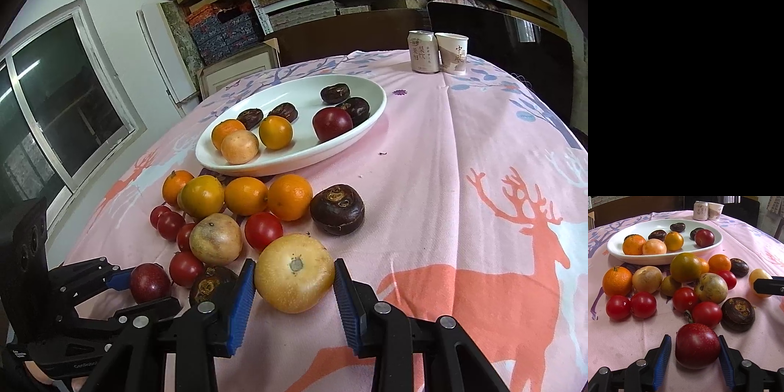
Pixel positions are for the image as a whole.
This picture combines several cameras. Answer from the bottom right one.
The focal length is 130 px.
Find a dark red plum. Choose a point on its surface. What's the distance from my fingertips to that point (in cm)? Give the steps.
Where the fingertips would meet: at (693, 340), depth: about 13.1 cm
Dark red plum: at (697, 348), depth: about 9.3 cm
Ahead = object depth - fingertip depth = 9.3 - 13.1 = -3.8 cm
Right of the fingertips: about 0.3 cm
Down from the fingertips: about -0.4 cm
Straight-line distance = sqrt(ahead^2 + right^2 + down^2) = sqrt((-3.8)^2 + 0.3^2 + (-0.4)^2) = 3.8 cm
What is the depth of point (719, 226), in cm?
42.2
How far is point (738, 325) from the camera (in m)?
0.127
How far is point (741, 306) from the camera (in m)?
0.136
